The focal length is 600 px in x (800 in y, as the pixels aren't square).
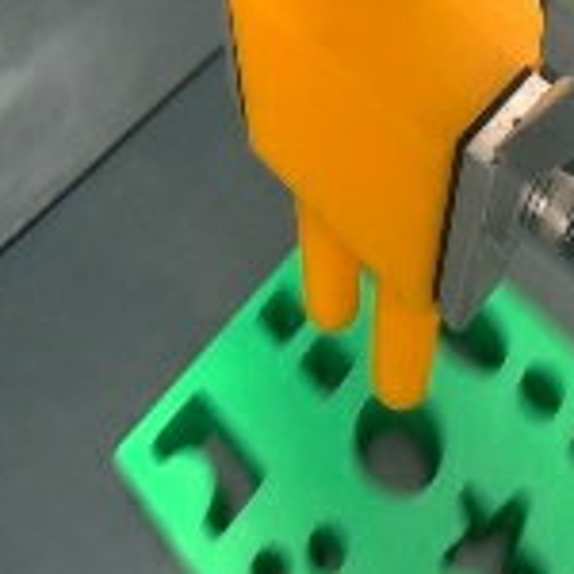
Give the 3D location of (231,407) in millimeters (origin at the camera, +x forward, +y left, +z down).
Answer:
(364, 33, 55)

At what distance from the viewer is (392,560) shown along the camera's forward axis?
1.045 feet

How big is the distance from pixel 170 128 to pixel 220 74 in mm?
64

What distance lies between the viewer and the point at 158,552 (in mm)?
381

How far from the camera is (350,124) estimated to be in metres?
0.133

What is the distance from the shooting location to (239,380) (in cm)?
37.1

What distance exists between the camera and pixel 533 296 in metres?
0.436

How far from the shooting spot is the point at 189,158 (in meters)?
0.517

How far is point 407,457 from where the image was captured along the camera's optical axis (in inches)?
15.31

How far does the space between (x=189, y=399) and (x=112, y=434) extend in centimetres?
8.0

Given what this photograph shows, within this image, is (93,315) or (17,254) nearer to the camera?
(93,315)

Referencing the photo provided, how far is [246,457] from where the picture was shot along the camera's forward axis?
367 mm

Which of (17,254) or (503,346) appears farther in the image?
(17,254)

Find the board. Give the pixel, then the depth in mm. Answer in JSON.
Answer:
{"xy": [407, 472], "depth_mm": 385}

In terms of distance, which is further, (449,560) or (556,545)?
(449,560)

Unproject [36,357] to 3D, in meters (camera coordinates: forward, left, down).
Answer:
(0.447, 0.182, 0.039)

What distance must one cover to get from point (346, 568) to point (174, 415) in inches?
4.85

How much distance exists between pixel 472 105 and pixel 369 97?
0.021 meters
